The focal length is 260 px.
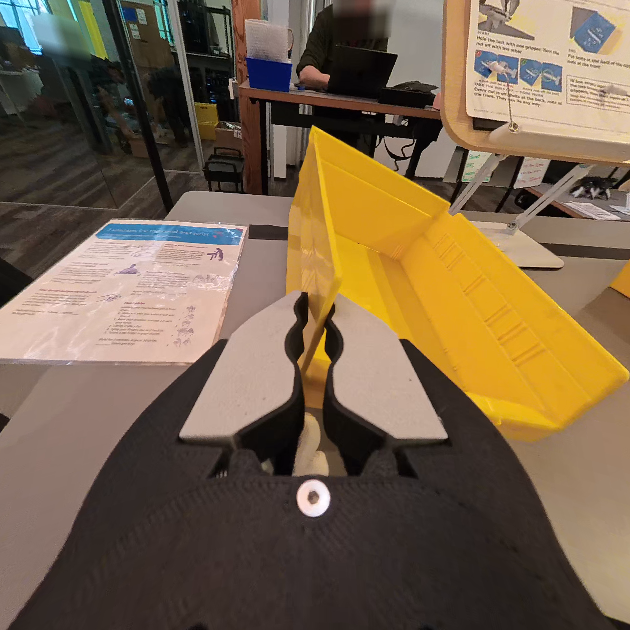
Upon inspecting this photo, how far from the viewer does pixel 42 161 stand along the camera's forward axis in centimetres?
342.7

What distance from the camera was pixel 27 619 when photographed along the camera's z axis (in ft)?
0.129

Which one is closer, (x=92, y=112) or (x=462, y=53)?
(x=462, y=53)

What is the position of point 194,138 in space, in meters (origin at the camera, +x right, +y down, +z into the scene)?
(-1.574, -2.312, 3.459)

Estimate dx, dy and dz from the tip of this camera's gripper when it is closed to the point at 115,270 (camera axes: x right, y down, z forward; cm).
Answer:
(-25.2, -4.5, 19.1)

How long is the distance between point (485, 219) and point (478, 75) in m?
0.308

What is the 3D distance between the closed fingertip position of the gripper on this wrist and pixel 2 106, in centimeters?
654.5

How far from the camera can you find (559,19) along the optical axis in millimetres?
350

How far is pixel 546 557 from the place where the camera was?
4.5cm

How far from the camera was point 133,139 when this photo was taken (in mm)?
3755

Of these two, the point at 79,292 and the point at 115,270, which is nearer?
the point at 79,292

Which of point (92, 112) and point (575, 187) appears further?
point (92, 112)

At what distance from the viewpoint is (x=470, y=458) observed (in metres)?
0.059

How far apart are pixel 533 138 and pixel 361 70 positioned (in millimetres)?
1454

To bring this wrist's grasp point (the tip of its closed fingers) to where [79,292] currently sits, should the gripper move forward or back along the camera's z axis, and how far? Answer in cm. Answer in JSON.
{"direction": "forward", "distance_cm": 15.7}

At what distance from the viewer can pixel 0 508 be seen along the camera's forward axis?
0.532ft

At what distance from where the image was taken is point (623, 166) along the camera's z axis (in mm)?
372

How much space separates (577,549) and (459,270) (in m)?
0.238

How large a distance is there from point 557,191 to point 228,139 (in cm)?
501.1

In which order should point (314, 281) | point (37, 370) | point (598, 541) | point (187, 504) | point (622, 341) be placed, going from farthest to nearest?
point (37, 370), point (622, 341), point (598, 541), point (314, 281), point (187, 504)

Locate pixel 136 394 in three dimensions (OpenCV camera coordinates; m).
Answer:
(-0.149, 0.067, 0.221)

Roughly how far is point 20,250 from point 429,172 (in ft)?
17.225

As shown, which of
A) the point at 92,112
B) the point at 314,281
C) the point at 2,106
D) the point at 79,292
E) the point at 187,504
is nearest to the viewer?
the point at 187,504

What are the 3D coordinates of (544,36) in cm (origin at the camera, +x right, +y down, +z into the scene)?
(30.2, -36.6, 34.8)

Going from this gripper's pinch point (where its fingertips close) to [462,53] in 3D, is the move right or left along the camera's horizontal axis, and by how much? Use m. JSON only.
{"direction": "right", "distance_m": 0.188}

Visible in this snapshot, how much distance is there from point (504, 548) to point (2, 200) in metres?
4.200

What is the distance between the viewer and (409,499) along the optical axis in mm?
49
